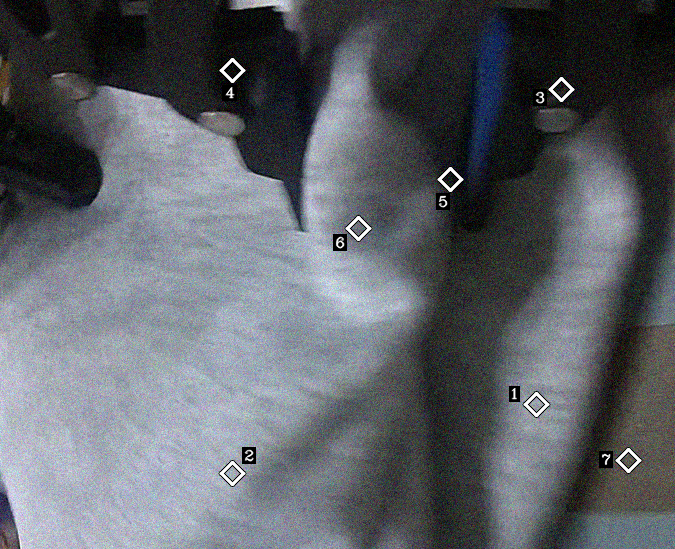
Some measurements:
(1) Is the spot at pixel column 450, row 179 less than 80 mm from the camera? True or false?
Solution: False
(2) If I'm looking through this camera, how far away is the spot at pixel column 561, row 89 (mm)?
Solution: Somewhere near 69 mm.
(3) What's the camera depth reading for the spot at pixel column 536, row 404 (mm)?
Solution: It's about 107 mm away.
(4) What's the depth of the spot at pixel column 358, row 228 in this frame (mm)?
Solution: About 92 mm.
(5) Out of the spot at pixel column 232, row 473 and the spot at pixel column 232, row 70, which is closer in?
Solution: The spot at pixel column 232, row 70 is in front.
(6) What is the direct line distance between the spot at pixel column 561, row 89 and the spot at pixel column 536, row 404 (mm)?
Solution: Close to 71 mm.
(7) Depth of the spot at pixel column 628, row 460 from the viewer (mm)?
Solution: 110 mm.
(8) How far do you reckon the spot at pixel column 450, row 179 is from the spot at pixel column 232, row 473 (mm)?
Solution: They're about 76 mm apart.
